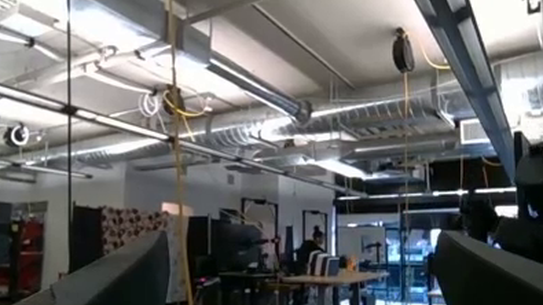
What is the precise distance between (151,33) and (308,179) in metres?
2.85

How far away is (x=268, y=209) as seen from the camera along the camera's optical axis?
200.00 inches

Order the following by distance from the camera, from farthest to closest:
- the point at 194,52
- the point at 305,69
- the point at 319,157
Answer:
the point at 319,157 → the point at 305,69 → the point at 194,52

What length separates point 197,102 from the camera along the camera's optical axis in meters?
4.69

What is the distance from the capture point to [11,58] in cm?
354.1

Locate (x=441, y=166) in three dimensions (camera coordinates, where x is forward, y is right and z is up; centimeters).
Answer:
(505.7, 192.6, -17.0)

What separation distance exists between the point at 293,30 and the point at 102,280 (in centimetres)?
335.1

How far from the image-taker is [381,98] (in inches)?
157.63

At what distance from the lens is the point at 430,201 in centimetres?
496.1

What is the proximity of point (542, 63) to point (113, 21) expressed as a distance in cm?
295.6

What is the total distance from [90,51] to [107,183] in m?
2.31

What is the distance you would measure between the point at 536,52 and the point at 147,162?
410.6 cm

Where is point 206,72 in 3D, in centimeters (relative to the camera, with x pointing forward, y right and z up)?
(349.7, -50.3, 61.7)

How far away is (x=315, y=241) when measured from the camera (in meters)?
4.90

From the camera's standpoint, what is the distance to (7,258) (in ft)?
7.45

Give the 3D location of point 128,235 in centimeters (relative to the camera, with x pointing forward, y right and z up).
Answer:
(511.4, -166.8, -97.3)

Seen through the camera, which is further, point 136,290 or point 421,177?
point 421,177

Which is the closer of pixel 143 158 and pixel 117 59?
pixel 117 59

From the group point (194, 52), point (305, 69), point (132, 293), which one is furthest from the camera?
point (305, 69)

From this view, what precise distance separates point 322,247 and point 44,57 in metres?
3.27

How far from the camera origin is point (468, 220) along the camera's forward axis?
3.715 ft

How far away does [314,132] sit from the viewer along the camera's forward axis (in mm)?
4563

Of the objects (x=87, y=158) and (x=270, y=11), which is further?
(x=87, y=158)
